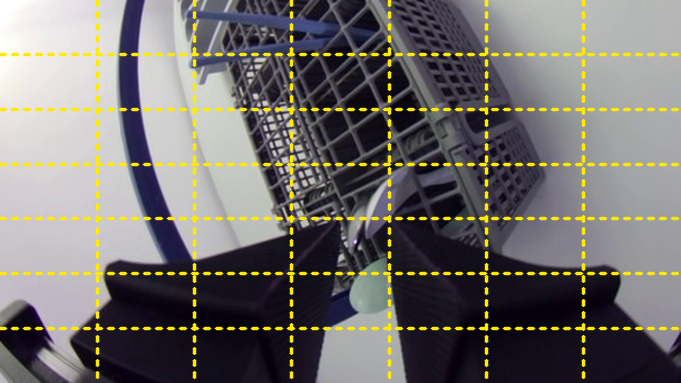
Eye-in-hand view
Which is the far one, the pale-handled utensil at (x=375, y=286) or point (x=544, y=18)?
That's point (x=544, y=18).
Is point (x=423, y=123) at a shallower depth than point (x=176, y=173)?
yes
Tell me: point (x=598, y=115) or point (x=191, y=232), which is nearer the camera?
Point (x=598, y=115) is the nearer one.
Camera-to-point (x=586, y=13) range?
About 13.0cm from the camera.
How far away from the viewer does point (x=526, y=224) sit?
About 20.9cm from the camera.
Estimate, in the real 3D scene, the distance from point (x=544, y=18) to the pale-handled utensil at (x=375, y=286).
Roughly 19.7cm.
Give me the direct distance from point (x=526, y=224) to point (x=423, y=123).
Around 15.0cm.
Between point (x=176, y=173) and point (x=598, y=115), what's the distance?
Straight line: 74.2cm.
